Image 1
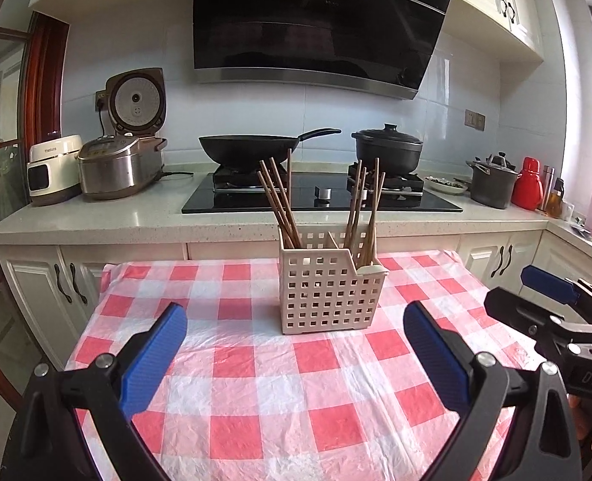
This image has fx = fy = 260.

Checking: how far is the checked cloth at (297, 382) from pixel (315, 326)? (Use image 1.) approx. 0.096 meters
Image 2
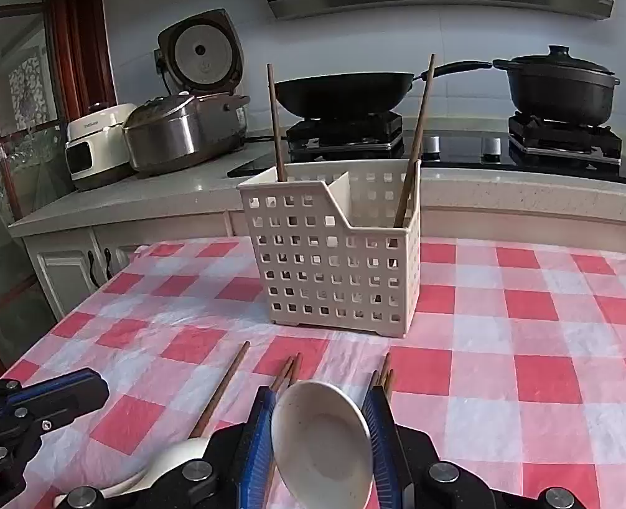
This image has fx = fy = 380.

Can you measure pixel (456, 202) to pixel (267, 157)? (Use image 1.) approx. 0.660 meters
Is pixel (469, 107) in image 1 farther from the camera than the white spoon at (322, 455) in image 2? yes
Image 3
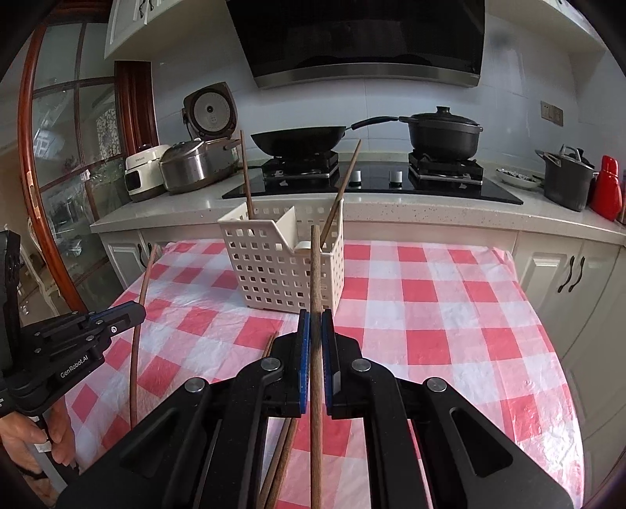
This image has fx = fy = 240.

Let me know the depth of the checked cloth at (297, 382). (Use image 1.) approx. 0.302 meters
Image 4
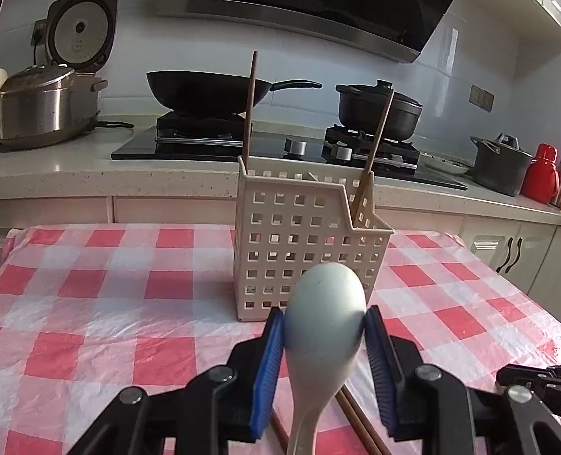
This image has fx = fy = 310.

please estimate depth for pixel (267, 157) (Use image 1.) approx. 0.696 meters
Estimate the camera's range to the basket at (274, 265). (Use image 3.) approx. 0.302 meters
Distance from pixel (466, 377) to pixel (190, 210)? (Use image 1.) approx. 0.593 meters
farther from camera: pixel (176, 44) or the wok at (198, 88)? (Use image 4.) pixel (176, 44)
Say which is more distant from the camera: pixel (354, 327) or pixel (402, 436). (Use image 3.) pixel (354, 327)
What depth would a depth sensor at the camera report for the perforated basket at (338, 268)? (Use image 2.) approx. 0.331 meters
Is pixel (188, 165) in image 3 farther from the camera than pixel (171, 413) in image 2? yes
